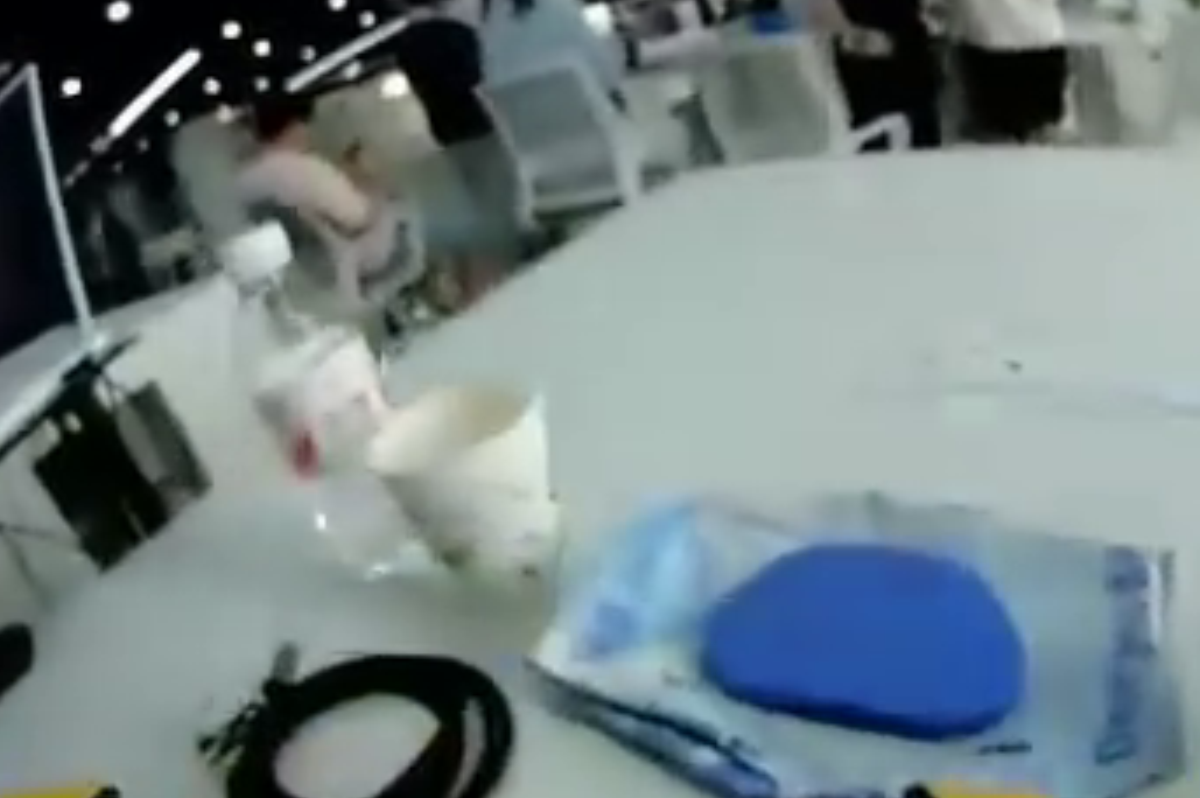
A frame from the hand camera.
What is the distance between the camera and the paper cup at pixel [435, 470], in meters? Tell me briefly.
In this image, the depth of the paper cup at pixel [435, 470] is roughly 0.267 m.
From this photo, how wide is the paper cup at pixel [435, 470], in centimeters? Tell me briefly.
To grasp the paper cup at pixel [435, 470], the gripper must open about 6.3 cm.
